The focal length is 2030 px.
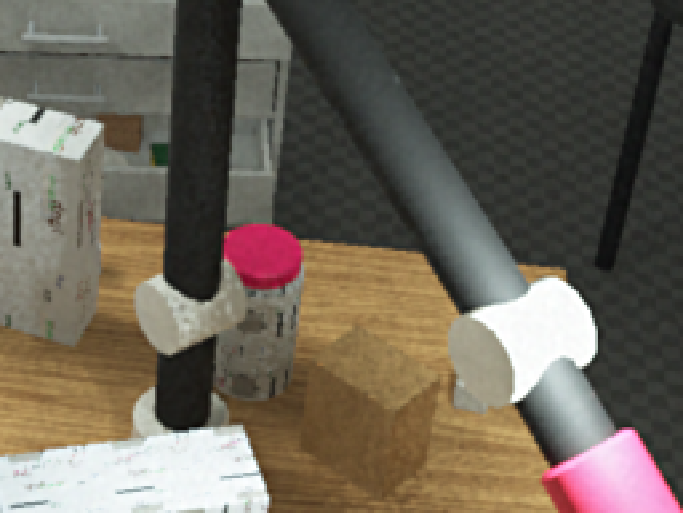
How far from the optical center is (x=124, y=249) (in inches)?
68.20

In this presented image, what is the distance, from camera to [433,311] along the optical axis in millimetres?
1715

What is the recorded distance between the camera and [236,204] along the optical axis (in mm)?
2733

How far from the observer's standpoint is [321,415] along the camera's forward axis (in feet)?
5.06

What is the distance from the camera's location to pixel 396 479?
5.078 ft

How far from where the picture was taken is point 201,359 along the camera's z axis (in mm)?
1482

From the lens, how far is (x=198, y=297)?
144.1 cm
